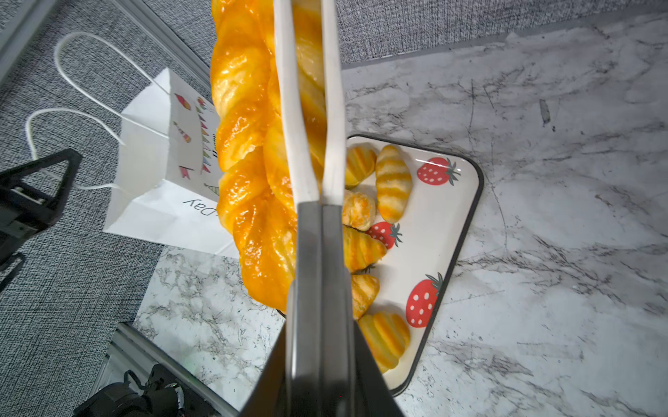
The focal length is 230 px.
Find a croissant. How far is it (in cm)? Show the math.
Location: (393, 178)
Edge pixels: (393, 145), (395, 222)
Size in the image = sqrt((395 - 393)^2 + (222 - 145)^2) = 77 px
Real size ≈ 13.0 cm
Distance from the camera = focal length * real size / size in the image = 230 * 13.0 / 77 = 38.8 cm
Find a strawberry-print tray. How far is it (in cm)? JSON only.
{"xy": [423, 240], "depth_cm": 37.1}
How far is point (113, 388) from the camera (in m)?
0.396
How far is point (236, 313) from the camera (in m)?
0.485
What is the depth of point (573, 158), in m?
0.324
